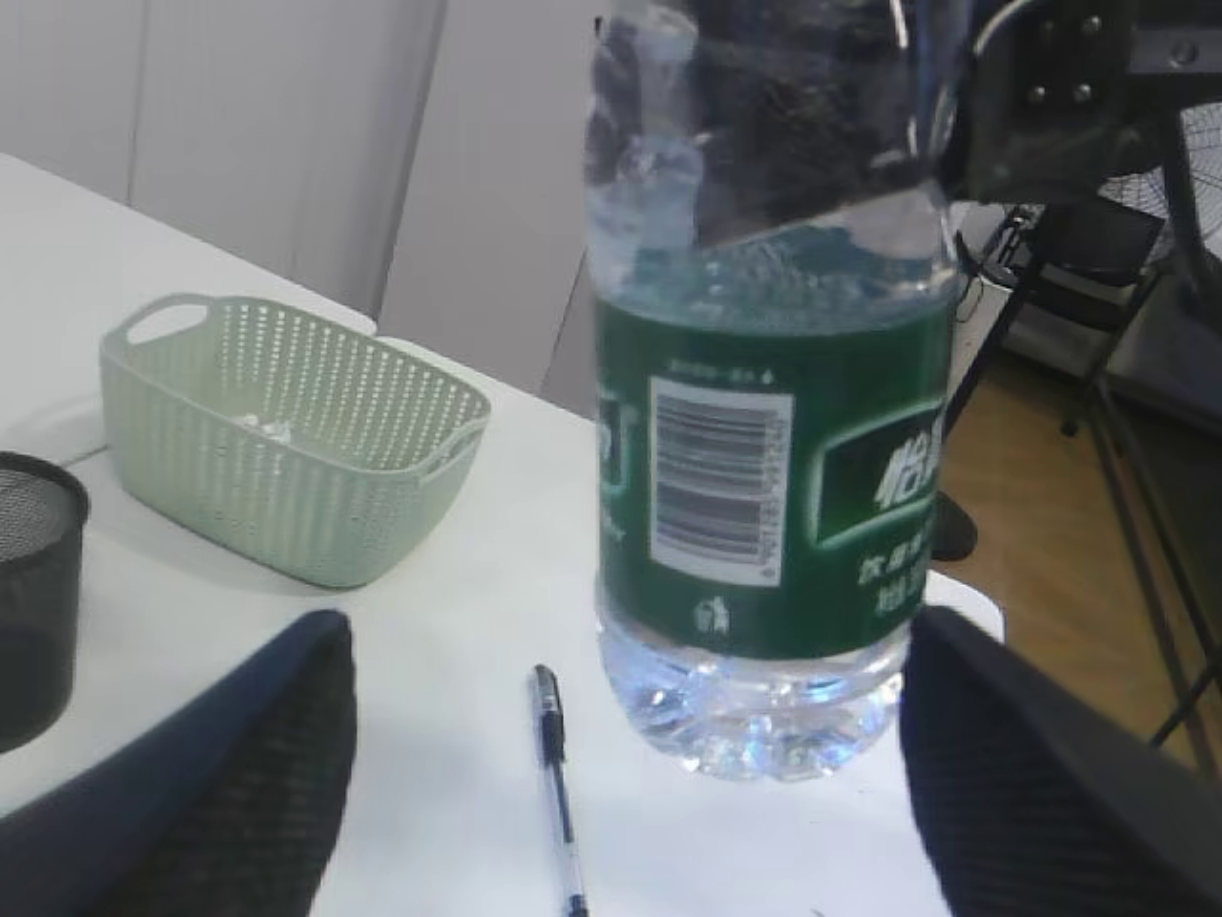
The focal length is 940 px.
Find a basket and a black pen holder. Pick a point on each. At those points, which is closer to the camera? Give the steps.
Basket: pixel (287, 459), depth ≈ 49.4 cm
Black pen holder: pixel (29, 593), depth ≈ 36.8 cm
Depths: 36.8 < 49.4
Closer: black pen holder
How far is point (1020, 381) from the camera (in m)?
3.759
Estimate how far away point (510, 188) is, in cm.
183.0
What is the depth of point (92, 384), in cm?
65.8
